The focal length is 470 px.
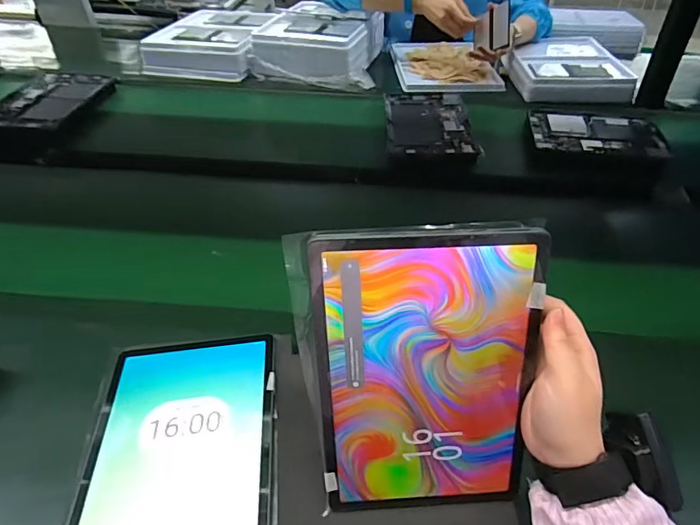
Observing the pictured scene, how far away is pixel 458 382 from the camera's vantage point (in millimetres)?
364

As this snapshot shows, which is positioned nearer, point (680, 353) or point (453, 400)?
point (453, 400)

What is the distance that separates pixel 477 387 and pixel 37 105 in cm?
104.4

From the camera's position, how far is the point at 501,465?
0.403m

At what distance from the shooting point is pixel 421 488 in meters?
0.410

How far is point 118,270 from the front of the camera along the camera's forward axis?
0.718 meters

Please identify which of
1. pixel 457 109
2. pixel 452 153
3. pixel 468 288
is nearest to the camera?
pixel 468 288

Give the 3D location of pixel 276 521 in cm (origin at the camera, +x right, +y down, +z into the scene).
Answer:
(-6.0, 22.2, 41.9)

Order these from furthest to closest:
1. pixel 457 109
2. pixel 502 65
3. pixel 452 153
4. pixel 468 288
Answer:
pixel 502 65 → pixel 457 109 → pixel 452 153 → pixel 468 288

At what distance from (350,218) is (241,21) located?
720 millimetres

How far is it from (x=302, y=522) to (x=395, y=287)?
0.780 ft

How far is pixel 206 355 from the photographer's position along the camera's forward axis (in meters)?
0.765

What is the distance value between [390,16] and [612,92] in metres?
0.647

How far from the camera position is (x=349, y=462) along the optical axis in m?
0.402

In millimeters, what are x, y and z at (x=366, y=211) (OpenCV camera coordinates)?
(39, -104, 954)

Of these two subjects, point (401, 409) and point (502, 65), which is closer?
point (401, 409)

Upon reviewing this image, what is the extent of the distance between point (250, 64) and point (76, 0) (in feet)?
2.088

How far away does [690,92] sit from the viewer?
52.29 inches

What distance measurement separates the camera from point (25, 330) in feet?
1.908

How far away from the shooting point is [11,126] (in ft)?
3.050

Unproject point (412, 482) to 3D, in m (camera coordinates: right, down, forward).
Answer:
(0.056, 0.189, 0.408)

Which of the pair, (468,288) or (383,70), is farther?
(383,70)

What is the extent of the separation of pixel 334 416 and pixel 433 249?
160 millimetres
